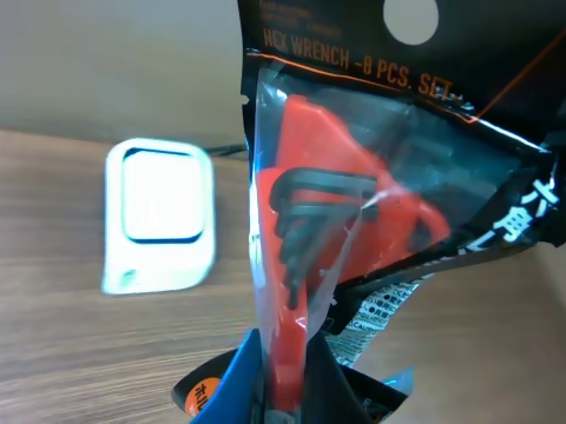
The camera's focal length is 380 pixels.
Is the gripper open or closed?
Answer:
The gripper is closed on the packet.
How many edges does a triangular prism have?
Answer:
A triangular prism has nine edges.
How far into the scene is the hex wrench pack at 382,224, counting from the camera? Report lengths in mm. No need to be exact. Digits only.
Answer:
106
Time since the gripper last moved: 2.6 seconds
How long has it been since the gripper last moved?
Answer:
It has been 2.6 seconds since the gripper last moved.
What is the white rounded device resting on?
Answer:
a brown, wood-look surface
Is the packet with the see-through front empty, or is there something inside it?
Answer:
There is something inside it.
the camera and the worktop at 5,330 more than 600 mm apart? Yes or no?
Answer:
no
